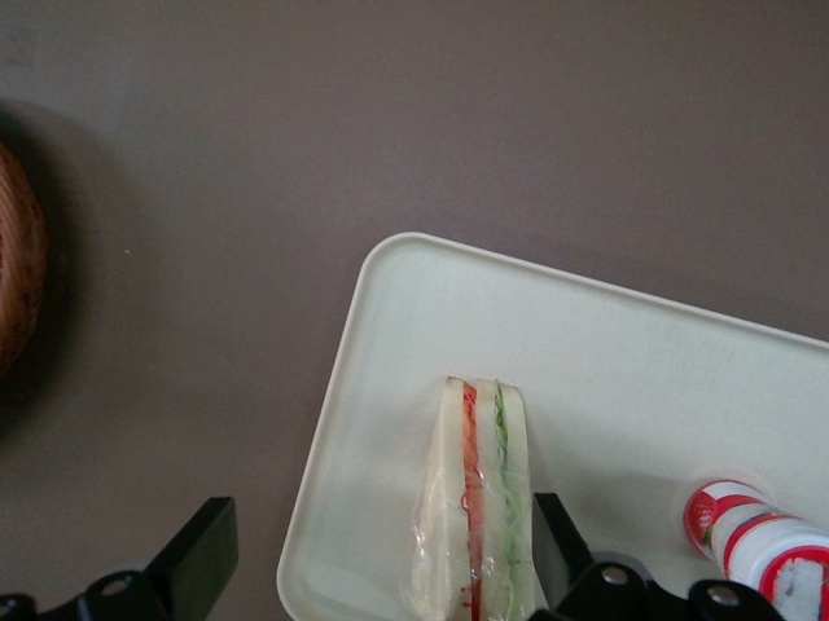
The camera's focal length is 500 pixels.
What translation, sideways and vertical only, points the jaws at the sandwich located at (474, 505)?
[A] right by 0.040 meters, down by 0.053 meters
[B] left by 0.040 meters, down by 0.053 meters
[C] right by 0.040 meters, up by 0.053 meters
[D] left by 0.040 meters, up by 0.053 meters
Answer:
[A]
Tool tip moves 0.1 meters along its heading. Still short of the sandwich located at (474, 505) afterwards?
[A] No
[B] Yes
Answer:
[A]
